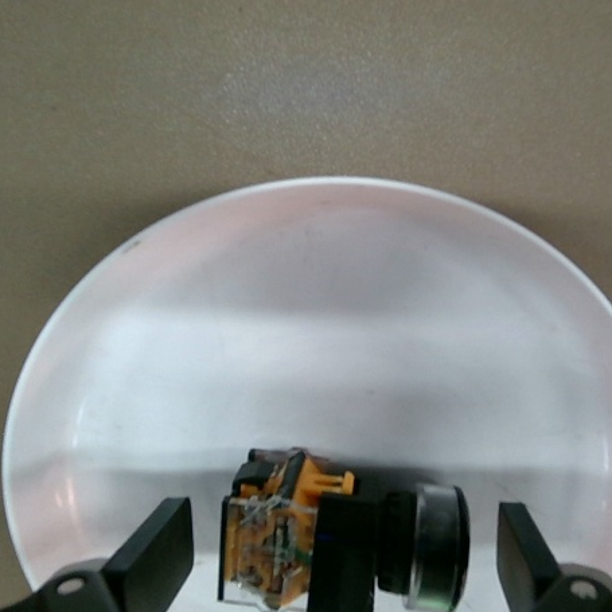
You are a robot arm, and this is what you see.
the orange switch located at (x=292, y=544) left-right relation to gripper: Left
the orange switch located at (x=292, y=544) z distance from camera: 13.7 cm
